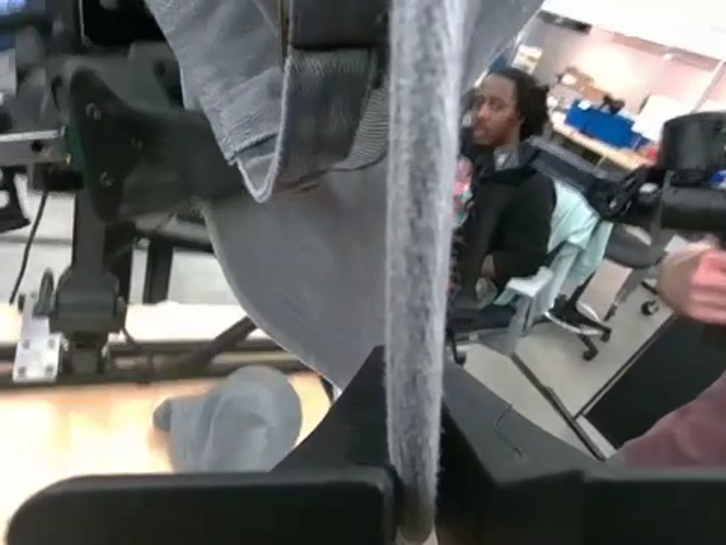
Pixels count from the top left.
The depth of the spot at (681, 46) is 3.87 meters.
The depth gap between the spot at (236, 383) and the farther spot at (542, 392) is 1.87 meters.
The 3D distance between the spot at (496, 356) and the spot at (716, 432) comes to 2.06 meters.
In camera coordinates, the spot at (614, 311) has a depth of 3.63 meters.
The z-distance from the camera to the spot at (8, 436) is 0.58 meters.
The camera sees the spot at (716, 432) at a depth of 0.71 meters.
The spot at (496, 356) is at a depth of 2.75 meters.
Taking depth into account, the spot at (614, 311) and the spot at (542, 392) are 1.44 meters apart.
